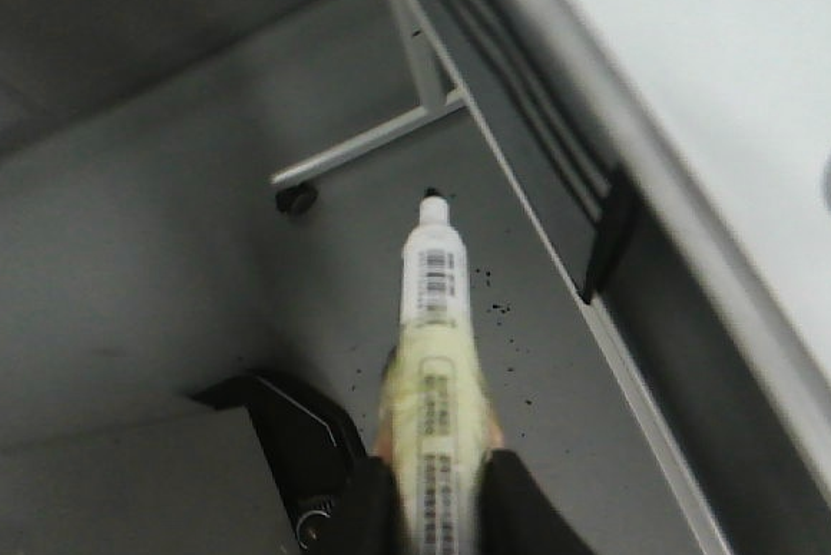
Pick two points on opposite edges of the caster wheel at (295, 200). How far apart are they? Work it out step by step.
Actual size ≈ 6.8 cm
Edge pixels: (277, 206), (316, 194)
Apparent size = √((316 − 277)² + (206 − 194)²) = 41 px
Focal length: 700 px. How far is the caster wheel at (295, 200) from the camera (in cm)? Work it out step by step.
Distance = focal length × actual size ÷ apparent size = 700 × 6.8 ÷ 41 = 116.1 cm
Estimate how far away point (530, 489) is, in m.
0.100
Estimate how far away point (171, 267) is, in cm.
115.5
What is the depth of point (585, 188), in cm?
45.3
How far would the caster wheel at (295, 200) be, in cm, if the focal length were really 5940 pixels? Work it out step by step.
Distance = focal length × actual size ÷ apparent size = 5940 × 6.8 ÷ 41 = 985.2 cm
